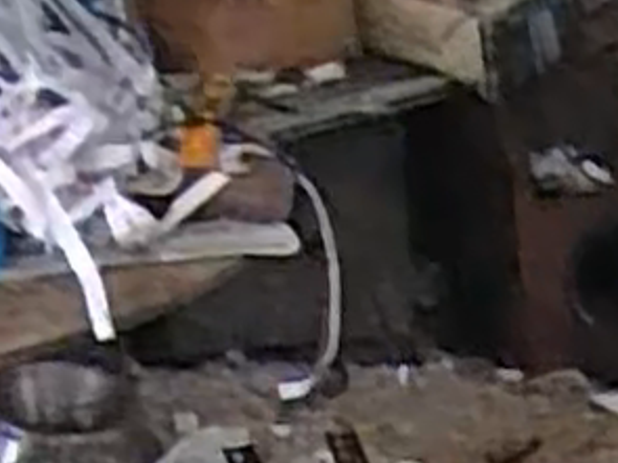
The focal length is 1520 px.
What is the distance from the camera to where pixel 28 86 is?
34.44 inches

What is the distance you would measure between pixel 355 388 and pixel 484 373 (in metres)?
0.178

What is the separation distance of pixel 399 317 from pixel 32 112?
3.795 feet

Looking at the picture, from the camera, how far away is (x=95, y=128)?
0.884 metres

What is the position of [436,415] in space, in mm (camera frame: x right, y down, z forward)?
(140, 203, 1697)

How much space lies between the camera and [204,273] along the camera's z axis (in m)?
0.907

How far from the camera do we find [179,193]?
944 mm

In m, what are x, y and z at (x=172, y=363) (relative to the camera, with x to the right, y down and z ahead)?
(-0.159, 0.154, 1.777)

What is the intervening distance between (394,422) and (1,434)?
1.404ft

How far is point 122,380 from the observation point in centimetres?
168.5

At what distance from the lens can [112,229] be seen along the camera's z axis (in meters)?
0.895

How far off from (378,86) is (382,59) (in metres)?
0.039

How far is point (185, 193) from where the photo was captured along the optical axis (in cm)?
94.5

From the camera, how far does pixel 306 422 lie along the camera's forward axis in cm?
170.8

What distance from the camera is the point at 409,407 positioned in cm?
171.8

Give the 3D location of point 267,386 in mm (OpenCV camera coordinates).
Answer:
(-49, 179, 1768)
